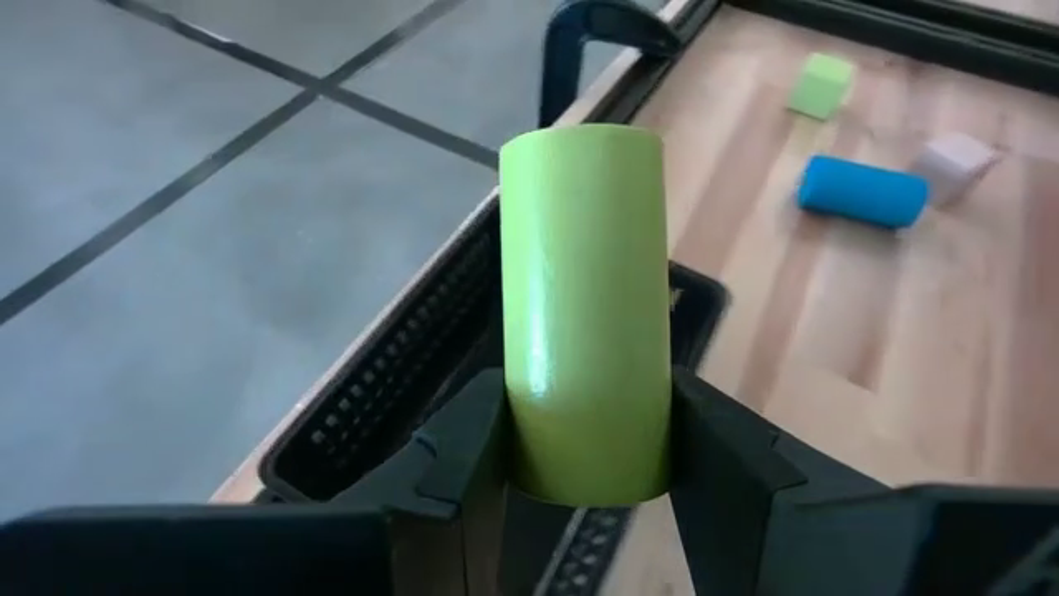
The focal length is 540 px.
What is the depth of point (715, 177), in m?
0.343
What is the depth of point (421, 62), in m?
2.002
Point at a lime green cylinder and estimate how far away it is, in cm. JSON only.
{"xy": [583, 187], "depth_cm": 8.4}
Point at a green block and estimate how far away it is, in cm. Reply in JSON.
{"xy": [824, 80], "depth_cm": 36.0}
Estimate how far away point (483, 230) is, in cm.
24.3
